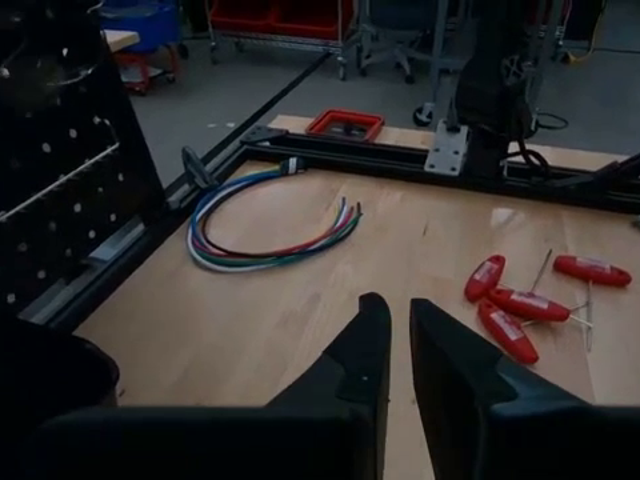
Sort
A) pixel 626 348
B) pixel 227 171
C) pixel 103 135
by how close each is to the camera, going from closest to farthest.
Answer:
pixel 626 348 < pixel 103 135 < pixel 227 171

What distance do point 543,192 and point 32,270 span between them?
1.934 feet

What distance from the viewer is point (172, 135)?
271.9 centimetres

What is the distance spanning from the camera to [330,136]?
718mm

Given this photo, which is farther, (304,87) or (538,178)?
(304,87)

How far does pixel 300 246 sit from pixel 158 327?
0.172 m

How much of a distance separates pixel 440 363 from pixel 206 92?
11.581ft

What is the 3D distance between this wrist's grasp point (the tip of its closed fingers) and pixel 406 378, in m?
0.284

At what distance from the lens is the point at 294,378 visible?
0.377 meters

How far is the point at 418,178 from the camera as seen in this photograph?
24.19 inches

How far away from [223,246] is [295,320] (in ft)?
0.496

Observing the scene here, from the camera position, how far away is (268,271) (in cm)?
48.9

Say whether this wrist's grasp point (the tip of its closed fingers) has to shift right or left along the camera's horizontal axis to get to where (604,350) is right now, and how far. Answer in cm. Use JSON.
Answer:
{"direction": "right", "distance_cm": 24.3}

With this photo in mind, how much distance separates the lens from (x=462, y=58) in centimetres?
279.2

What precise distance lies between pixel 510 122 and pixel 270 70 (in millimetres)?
3470

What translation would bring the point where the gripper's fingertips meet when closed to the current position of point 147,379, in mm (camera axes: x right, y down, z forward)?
(-169, 101, 278)

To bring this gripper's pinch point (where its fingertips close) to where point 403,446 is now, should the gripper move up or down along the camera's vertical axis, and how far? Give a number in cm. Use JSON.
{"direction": "down", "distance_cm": 13.6}

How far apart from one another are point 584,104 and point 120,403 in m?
3.267

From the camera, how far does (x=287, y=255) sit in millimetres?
498

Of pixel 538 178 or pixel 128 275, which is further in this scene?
pixel 538 178

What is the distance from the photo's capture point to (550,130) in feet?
8.071

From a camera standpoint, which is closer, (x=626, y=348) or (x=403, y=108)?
(x=626, y=348)

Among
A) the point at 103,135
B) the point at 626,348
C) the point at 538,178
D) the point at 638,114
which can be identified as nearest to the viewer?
the point at 626,348

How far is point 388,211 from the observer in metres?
0.567

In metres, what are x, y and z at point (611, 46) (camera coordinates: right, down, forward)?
(2.677, -1.788, 3.717)

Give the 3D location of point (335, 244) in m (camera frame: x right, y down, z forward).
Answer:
(0.020, 0.006, 0.520)

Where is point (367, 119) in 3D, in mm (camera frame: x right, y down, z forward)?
(86, -216, 771)
